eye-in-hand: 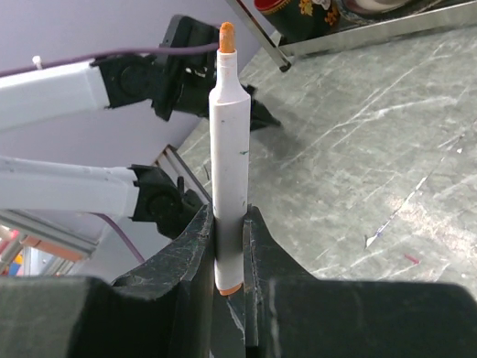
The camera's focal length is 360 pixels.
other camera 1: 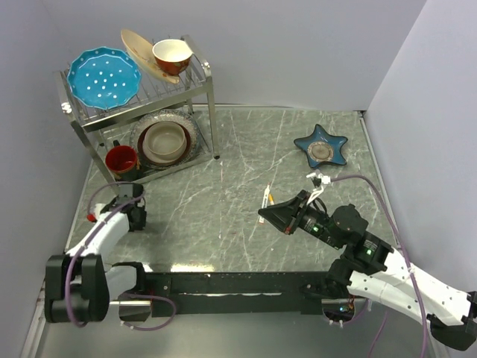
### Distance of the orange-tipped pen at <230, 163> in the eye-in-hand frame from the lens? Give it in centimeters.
11.8 centimeters

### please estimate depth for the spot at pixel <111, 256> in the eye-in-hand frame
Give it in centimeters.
77.0 centimeters

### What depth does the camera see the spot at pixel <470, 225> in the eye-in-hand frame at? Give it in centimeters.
34.5 centimeters

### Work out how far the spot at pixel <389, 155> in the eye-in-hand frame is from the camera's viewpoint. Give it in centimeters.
44.2 centimeters

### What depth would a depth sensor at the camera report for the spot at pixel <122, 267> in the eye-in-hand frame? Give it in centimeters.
72.1 centimeters

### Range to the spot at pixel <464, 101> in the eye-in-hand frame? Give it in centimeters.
41.0 centimeters

